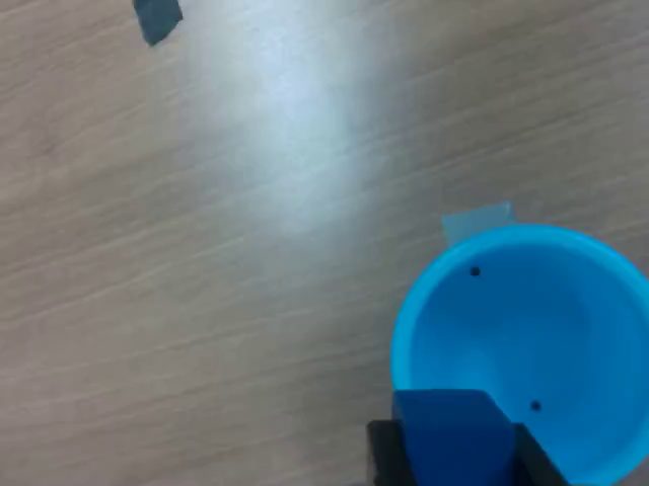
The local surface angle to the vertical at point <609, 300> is 5 degrees.
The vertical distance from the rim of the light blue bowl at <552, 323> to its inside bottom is 3 inches.
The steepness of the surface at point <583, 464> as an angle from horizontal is 89 degrees.
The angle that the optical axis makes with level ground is 81 degrees.
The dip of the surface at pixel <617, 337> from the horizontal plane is 83 degrees.
